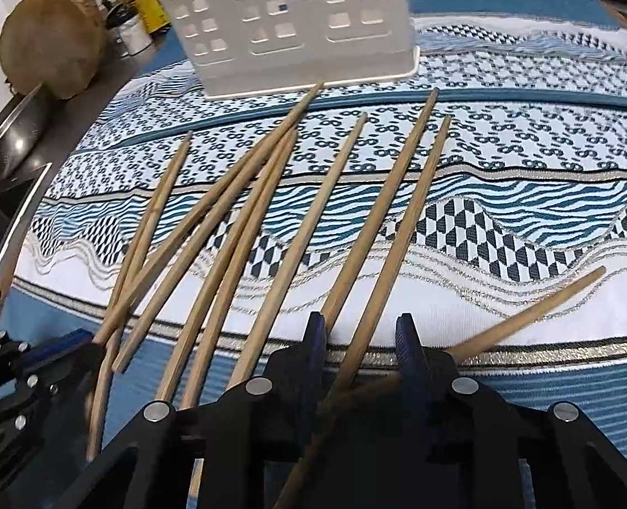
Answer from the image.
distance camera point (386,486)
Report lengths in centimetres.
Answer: roughly 10.8 centimetres
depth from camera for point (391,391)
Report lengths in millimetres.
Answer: roughly 125 millimetres
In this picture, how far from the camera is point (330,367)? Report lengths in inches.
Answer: roughly 5.5 inches
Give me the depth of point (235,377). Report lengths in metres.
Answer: roughly 0.142 metres
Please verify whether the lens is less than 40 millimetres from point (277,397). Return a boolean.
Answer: false
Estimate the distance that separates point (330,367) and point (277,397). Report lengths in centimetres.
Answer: roughly 6.5 centimetres
